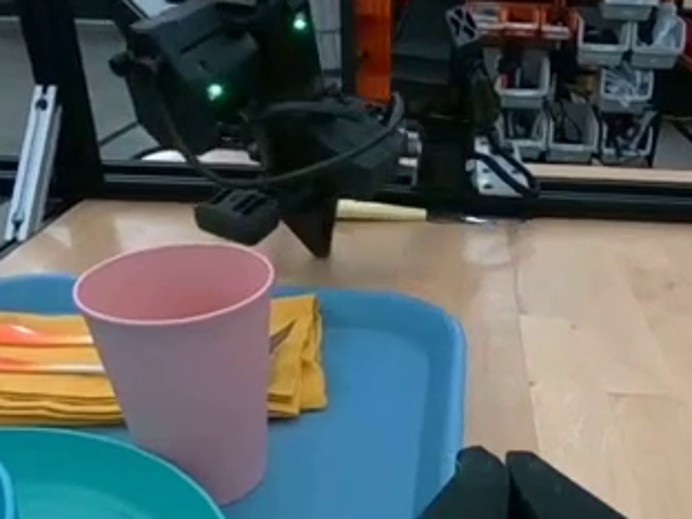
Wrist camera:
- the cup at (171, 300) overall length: 10.2 centimetres.
